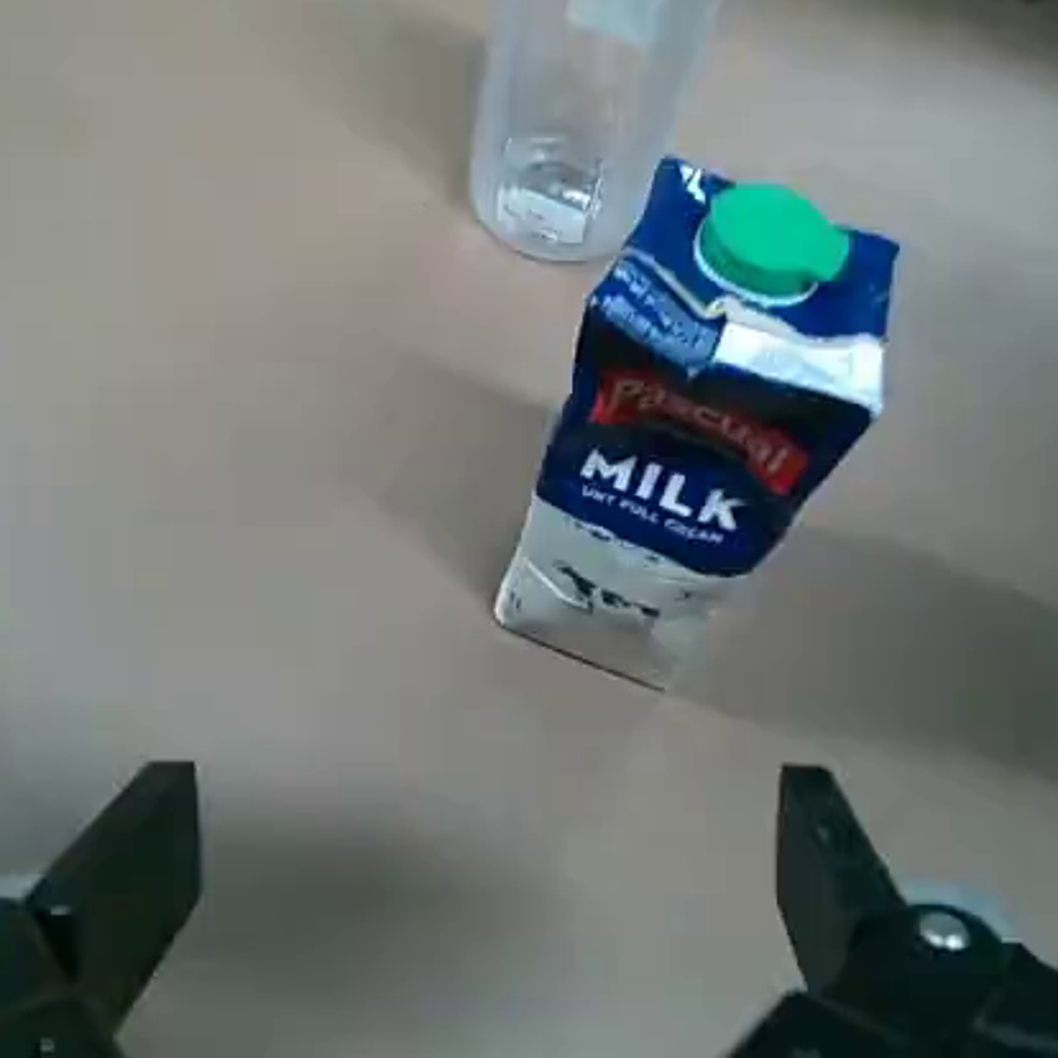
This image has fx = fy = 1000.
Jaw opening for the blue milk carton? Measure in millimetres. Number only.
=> 65
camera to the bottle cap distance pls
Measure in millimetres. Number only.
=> 239
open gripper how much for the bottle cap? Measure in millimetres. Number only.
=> 33
